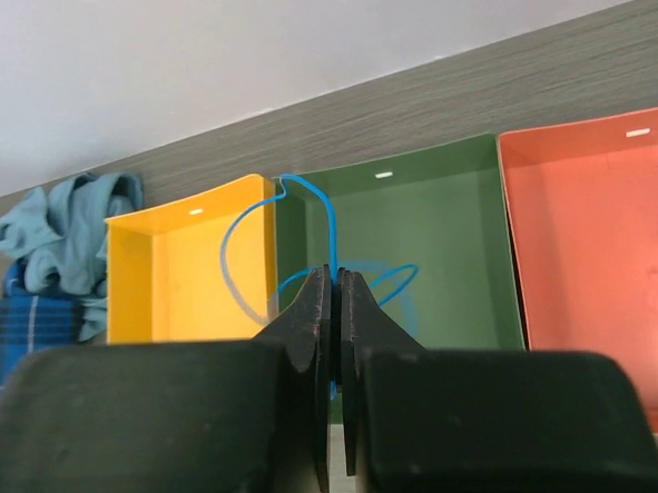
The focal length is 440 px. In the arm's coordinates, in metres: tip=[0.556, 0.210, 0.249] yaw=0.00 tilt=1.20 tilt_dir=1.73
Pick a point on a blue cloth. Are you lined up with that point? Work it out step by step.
Blue cloth: pixel (55, 230)
Where the gripper would land if lowered vertically: (453, 327)
Error right in the picture ≈ -0.387 m
Error up in the picture ≈ 0.101 m
Picture right, in the arm's axes = (cos(yaw), sin(yaw)) = (cos(0.00), sin(0.00)) = (1.000, 0.000)
Picture up, in the arm's axes = (-sin(yaw), cos(yaw)) = (0.000, 1.000)
Move = error right · picture right + error up · picture up = -0.387 · (1.000, 0.000) + 0.101 · (0.000, 1.000) = (-0.387, 0.101) m
New position = tip + move = (0.556, 0.210) + (-0.387, 0.101) = (0.169, 0.311) m
Distance to move = √((-0.387)² + 0.101²) = 0.400 m
Lined up (within 0.02 m)? 0.400 ≥ 0.02, so no
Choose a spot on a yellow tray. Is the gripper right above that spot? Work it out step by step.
Yellow tray: pixel (169, 296)
Where the gripper would land if lowered vertically: (453, 327)
Error right in the picture ≈ -0.294 m
Error up in the picture ≈ 0.039 m
Picture right, in the arm's axes = (cos(yaw), sin(yaw)) = (cos(0.00), sin(0.00)) = (1.000, 0.000)
Picture up, in the arm's axes = (-sin(yaw), cos(yaw)) = (0.000, 1.000)
Move = error right · picture right + error up · picture up = -0.294 · (1.000, 0.000) + 0.039 · (0.000, 1.000) = (-0.294, 0.039) m
New position = tip + move = (0.556, 0.210) + (-0.294, 0.039) = (0.262, 0.249) m
Distance to move = √((-0.294)² + 0.039²) = 0.297 m
Lined up (within 0.02 m)? 0.297 ≥ 0.02, so no
